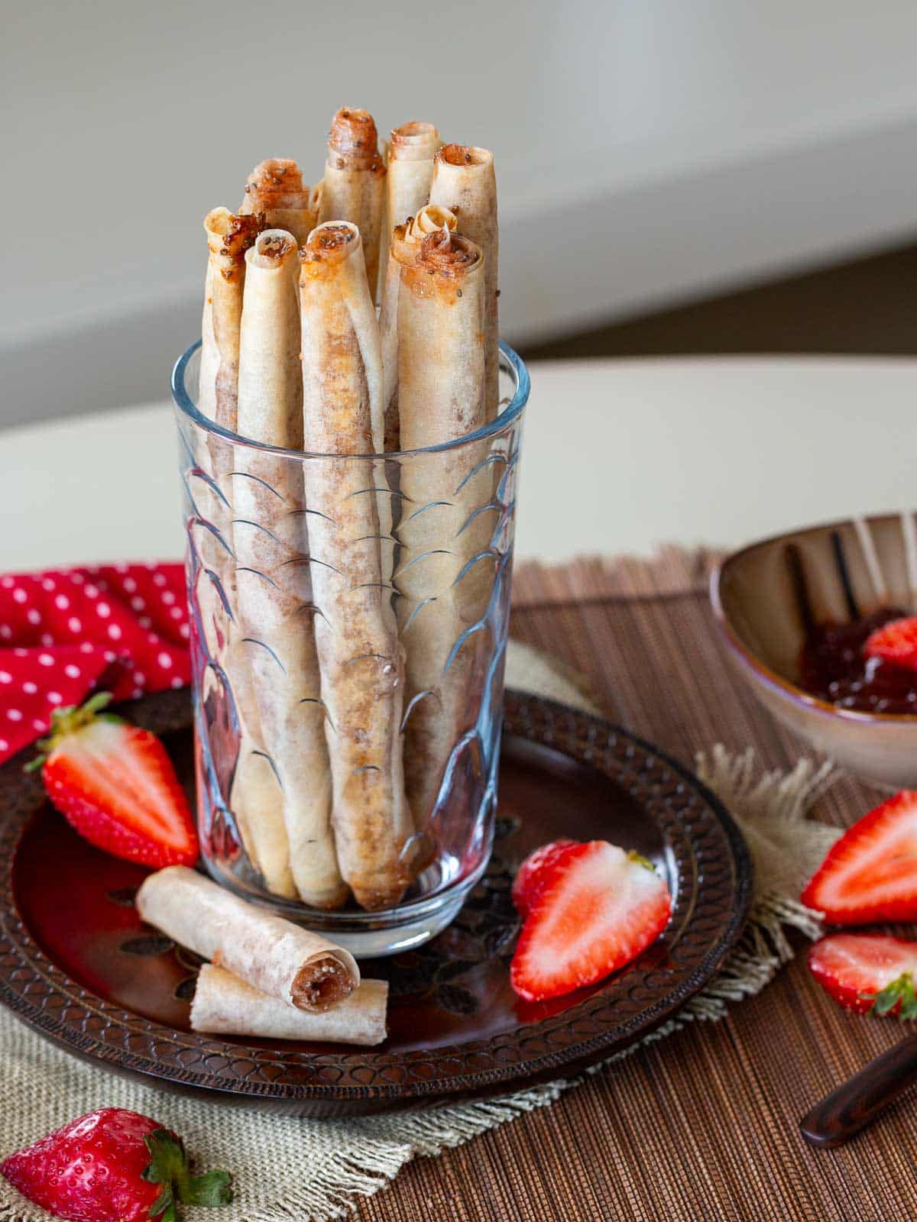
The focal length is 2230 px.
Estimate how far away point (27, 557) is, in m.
0.717
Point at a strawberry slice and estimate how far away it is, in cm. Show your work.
Location: (116, 786)
Edges: (54, 714), (186, 864)
Size in pixels = sqrt((186 - 54)^2 + (864 - 714)^2) = 200 px
Real size: about 5.0 cm
Depth = focal length * real size / size in pixels = 2230 * 5.0 / 200 = 55.8 cm
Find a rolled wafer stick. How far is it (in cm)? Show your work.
Location: (354, 570)
Edges: (329, 223), (378, 907)
Size in pixels = sqrt((378 - 329)^2 + (907 - 223)^2) = 686 px
Real size: about 14.7 cm
Depth = focal length * real size / size in pixels = 2230 * 14.7 / 686 = 47.8 cm
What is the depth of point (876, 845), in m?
0.561
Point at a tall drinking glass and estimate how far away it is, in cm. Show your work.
Location: (432, 632)
Edges: (348, 456), (354, 950)
Size in pixels = sqrt((354 - 348)^2 + (950 - 456)^2) = 494 px
Real size: about 11.1 cm
Depth = focal length * real size / size in pixels = 2230 * 11.1 / 494 = 50.1 cm
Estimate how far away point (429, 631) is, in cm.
49.4
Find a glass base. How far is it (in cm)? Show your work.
Location: (364, 922)
Edges: (211, 877), (452, 920)
Size in pixels = sqrt((452 - 211)^2 + (920 - 877)^2) = 245 px
Real size: about 5.8 cm
Depth = focal length * real size / size in pixels = 2230 * 5.8 / 245 = 52.8 cm
